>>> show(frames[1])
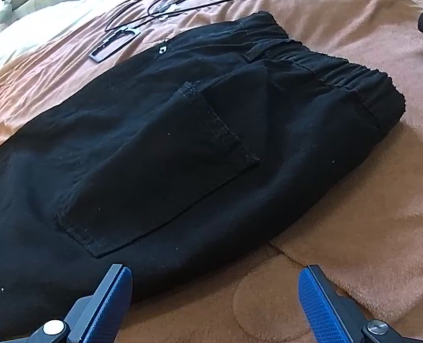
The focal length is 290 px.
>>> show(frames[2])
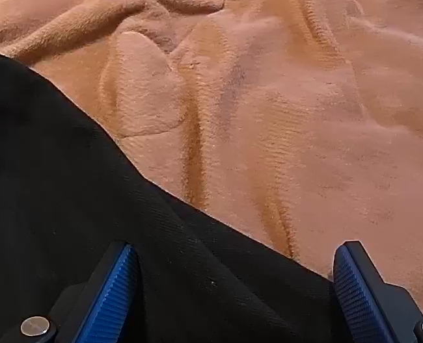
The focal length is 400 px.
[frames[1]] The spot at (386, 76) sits 0.174 meters from the camera.
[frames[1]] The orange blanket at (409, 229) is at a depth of 0.135 meters.
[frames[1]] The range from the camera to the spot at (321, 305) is 0.087 meters.
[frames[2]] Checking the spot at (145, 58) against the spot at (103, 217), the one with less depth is the spot at (103, 217).
